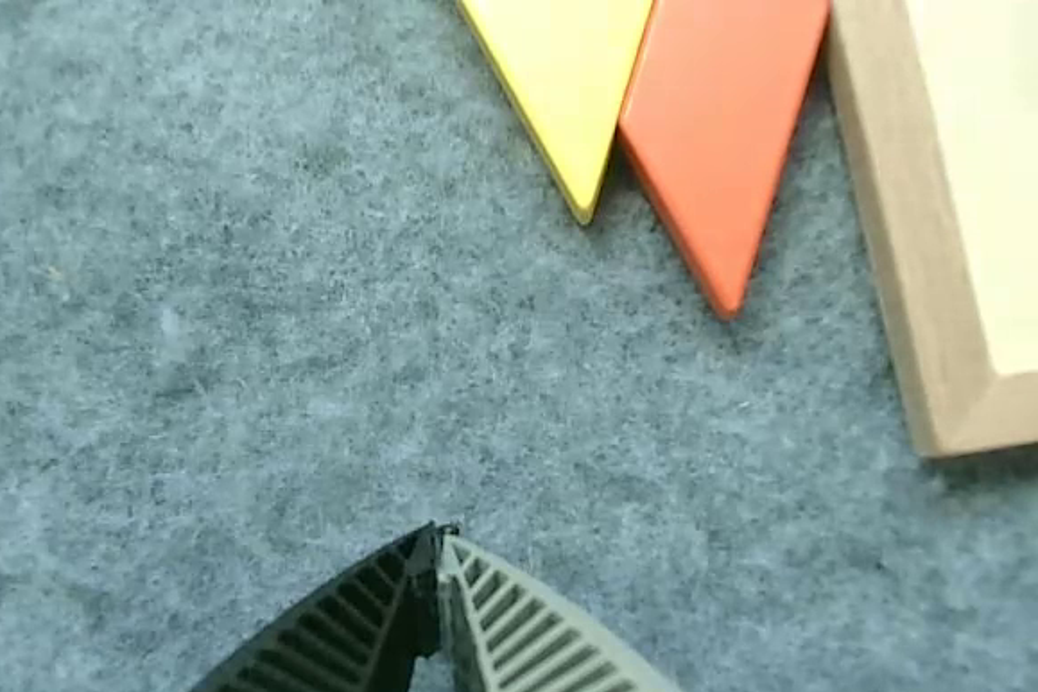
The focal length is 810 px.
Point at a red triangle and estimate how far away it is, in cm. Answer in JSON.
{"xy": [721, 72], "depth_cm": 12.1}
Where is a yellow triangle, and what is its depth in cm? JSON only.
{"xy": [562, 54], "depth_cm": 12.6}
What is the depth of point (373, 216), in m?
0.14
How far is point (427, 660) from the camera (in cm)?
13.3
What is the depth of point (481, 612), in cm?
10.6
